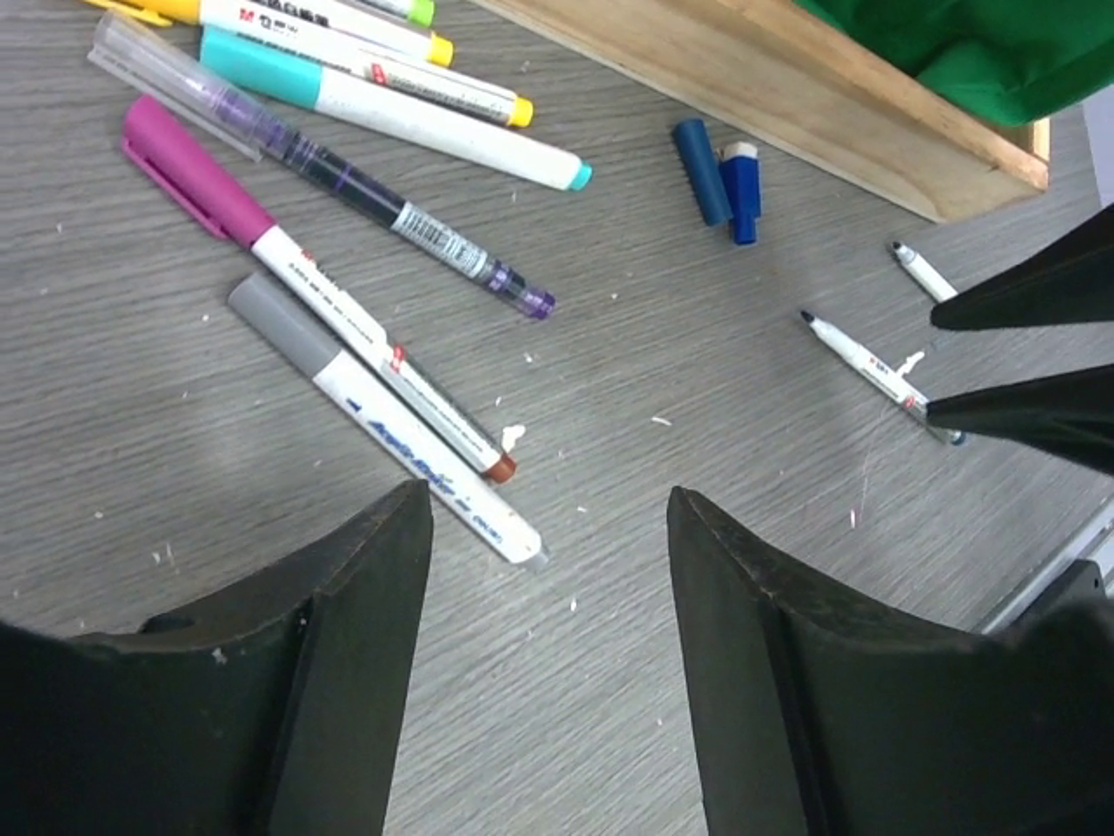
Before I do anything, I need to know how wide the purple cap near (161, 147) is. Approximately 1.5 centimetres.
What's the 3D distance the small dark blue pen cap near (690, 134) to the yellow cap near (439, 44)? My estimate is 10.5 centimetres.
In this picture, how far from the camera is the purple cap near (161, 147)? The camera is 16.9 centimetres from the purple cap near (161, 147).
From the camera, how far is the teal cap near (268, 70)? Roughly 18.4 centimetres from the viewpoint.
